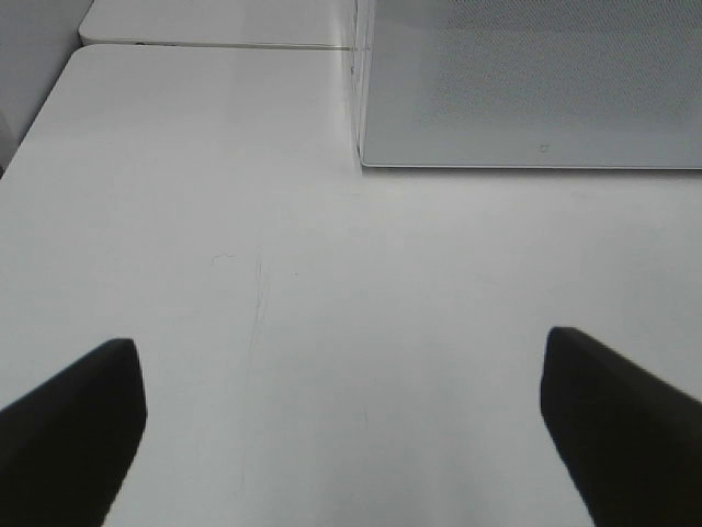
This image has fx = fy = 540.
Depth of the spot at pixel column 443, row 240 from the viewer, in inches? 19.0 in
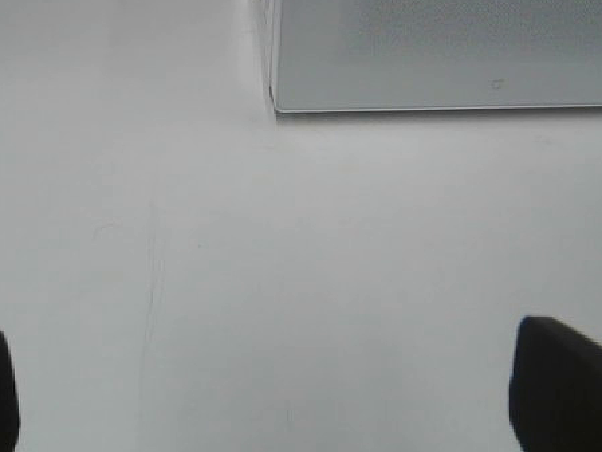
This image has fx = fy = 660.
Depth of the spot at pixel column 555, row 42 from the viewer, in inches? 19.5 in
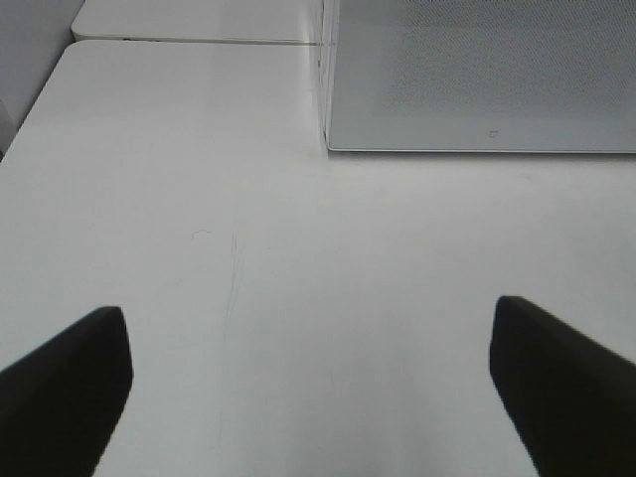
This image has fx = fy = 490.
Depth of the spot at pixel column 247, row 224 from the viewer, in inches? 18.5 in
